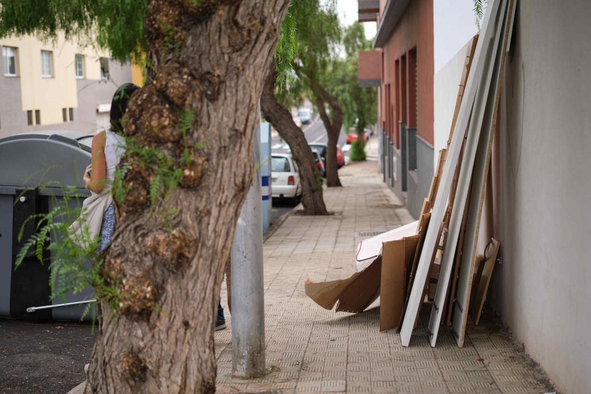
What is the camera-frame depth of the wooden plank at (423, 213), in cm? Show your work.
Edges: (428, 197), (419, 233)
Physical size parallel to the image plane ≈ 30.2 cm
Apparent size = √((428 − 419)² + (233 − 197)²) = 37 px
Focal length ≈ 700 px
Depth = focal length × physical size ÷ apparent size = 700 × 30.2 ÷ 37 = 571.4 cm
